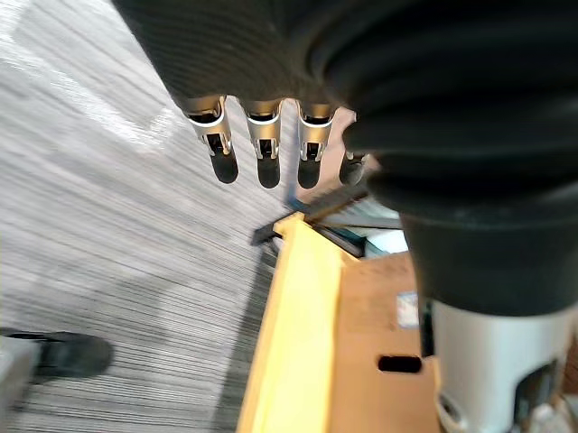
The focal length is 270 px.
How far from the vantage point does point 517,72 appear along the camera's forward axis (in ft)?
0.134

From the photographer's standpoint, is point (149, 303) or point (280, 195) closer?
point (149, 303)

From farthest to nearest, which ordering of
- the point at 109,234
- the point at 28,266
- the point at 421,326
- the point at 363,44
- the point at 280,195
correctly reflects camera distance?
the point at 280,195 → the point at 109,234 → the point at 28,266 → the point at 421,326 → the point at 363,44

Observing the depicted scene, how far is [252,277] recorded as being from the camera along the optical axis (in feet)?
2.215

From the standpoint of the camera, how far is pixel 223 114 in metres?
0.124

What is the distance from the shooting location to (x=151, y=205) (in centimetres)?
56.8

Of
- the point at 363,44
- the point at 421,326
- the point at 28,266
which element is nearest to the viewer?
the point at 363,44

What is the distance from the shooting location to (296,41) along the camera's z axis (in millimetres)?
57

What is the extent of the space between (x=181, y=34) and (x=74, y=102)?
65.8cm

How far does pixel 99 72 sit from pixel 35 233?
37.4cm

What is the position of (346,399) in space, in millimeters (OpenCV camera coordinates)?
(86, 299, 470)

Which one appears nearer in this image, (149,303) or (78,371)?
(78,371)

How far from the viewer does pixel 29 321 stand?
40.6cm

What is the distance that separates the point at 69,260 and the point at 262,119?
0.499 m

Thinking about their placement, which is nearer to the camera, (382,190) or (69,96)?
(382,190)

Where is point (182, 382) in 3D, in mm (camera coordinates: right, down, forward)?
(-216, 301, 521)

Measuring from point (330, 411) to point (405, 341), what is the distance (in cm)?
18.7

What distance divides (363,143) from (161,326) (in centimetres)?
57.6

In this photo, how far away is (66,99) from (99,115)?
5.8cm

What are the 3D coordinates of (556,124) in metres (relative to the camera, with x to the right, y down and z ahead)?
(0.038, -0.015, 0.040)

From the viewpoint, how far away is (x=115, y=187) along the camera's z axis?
21.02 inches

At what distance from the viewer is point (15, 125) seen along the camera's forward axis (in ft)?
1.507

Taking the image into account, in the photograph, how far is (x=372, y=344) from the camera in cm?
47.9
